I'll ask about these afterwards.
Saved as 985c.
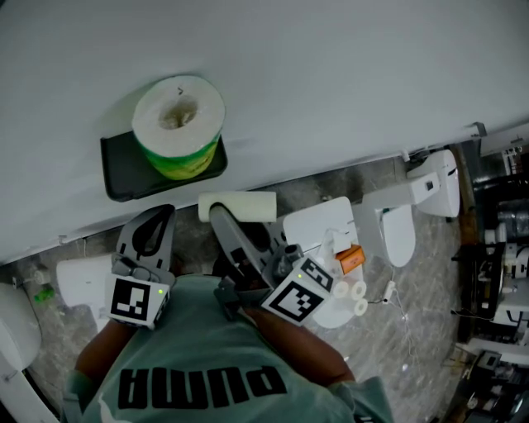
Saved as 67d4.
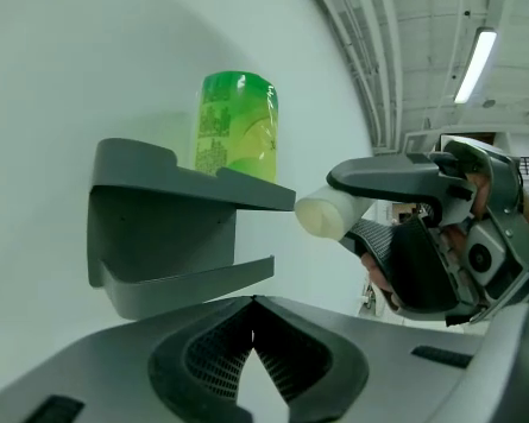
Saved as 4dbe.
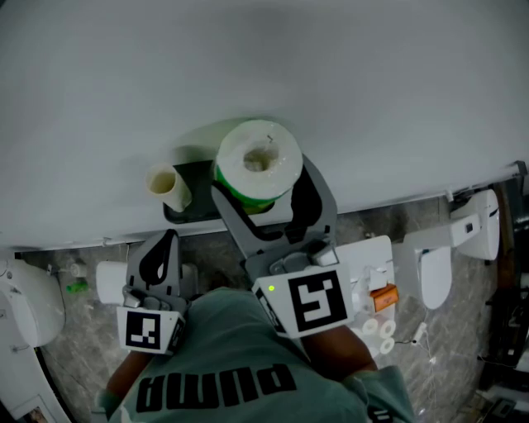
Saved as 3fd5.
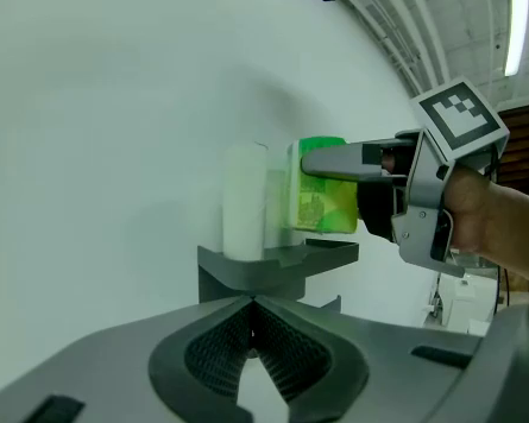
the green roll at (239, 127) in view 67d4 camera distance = 13.1 centimeters
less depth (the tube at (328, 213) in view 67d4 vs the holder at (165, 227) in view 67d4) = the tube
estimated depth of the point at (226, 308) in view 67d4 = 9.0 centimeters
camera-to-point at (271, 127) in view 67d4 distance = 15.0 centimeters
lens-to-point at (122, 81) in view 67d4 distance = 11.5 centimeters
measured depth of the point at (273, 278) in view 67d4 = 32.4 centimeters
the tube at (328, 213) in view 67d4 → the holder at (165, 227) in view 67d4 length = 14.7 centimeters
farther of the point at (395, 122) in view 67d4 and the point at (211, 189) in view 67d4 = the point at (395, 122) in view 67d4
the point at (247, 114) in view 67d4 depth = 13.4 centimeters
